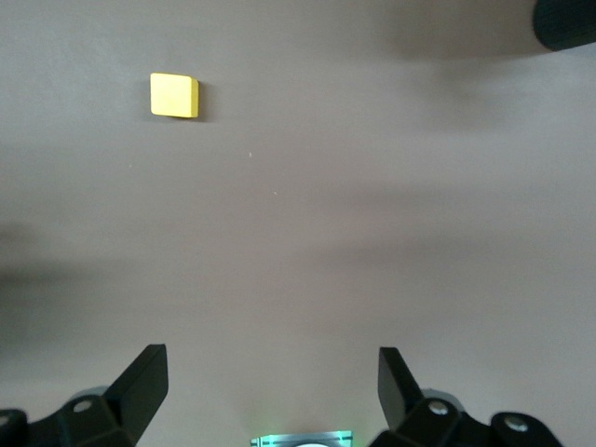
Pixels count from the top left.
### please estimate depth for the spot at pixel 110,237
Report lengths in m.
0.543 m

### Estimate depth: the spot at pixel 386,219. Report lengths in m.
0.570 m

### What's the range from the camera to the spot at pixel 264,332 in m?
0.609 m

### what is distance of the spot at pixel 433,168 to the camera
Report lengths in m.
0.553 m

